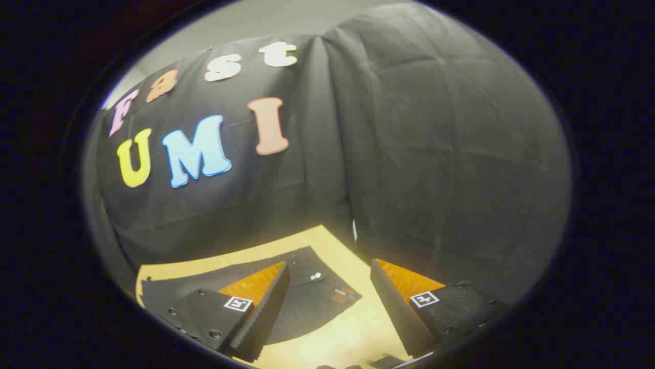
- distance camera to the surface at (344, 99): 0.65 m
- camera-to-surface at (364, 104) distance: 0.61 m
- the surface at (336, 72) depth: 0.63 m
